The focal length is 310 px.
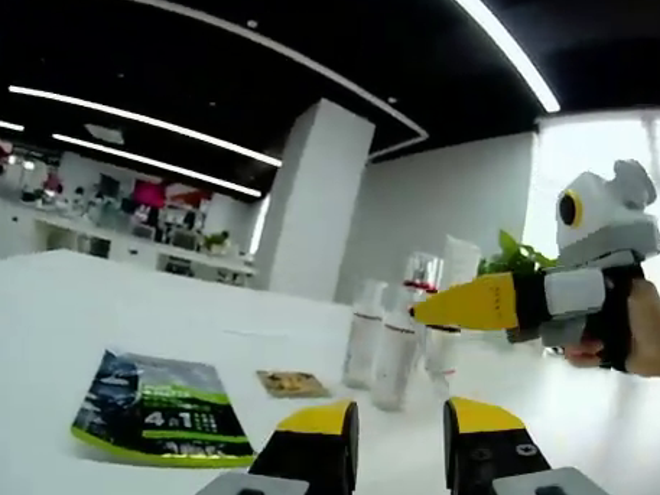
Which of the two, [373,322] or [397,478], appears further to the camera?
[373,322]

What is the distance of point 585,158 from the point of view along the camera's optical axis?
176.5 cm

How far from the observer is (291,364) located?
353 millimetres

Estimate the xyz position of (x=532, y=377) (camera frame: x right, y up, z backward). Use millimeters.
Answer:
(356, -238, -429)

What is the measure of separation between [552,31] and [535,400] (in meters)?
2.43

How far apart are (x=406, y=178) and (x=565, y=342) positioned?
352.1 centimetres

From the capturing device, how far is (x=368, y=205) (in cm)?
387.8

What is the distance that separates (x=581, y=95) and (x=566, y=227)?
9.414ft

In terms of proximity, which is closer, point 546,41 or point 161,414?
point 161,414

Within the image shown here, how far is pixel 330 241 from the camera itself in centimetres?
292.1

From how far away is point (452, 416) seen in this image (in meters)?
0.08

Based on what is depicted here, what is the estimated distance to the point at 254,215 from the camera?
17.526 feet

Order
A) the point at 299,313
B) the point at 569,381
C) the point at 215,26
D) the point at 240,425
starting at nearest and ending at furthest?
the point at 240,425 → the point at 569,381 → the point at 299,313 → the point at 215,26

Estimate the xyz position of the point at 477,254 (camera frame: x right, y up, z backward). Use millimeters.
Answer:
(174, -8, -334)

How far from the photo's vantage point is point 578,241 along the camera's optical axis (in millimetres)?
155

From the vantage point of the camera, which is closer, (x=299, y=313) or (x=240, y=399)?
(x=240, y=399)

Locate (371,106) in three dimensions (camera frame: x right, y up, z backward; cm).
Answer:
(38.3, 149.5, -297.3)

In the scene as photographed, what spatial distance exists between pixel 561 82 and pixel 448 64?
3.304ft

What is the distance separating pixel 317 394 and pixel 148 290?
0.46 meters

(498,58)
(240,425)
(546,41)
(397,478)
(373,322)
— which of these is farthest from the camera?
(498,58)

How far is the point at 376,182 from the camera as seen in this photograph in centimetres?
391.5

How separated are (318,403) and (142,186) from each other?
5022 millimetres

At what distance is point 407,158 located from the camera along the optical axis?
3.54 meters
